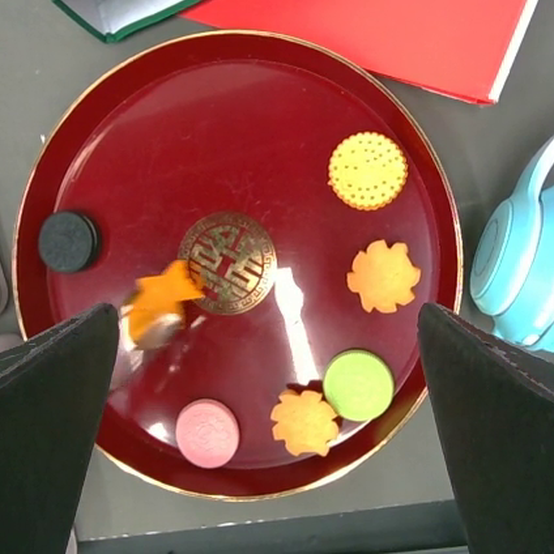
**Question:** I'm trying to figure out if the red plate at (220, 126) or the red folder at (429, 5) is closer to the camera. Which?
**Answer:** The red folder

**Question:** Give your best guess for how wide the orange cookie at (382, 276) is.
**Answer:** About 3.7 cm

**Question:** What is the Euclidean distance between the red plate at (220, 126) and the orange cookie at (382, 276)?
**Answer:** About 14.9 cm

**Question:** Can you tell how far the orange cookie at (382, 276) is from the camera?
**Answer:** About 31.2 cm

